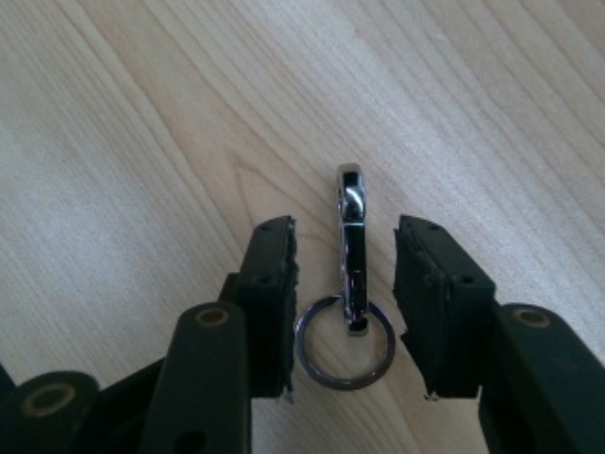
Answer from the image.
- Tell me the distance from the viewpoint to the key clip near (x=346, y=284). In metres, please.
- 0.118 m
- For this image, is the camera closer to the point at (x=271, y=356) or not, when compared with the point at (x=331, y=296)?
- Yes
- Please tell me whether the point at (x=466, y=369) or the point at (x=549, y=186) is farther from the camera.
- The point at (x=549, y=186)
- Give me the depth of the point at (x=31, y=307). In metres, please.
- 0.133 m
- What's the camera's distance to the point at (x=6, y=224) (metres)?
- 0.135 m
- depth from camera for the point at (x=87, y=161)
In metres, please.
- 0.134 m
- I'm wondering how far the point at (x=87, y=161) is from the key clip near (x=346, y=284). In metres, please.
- 0.092 m
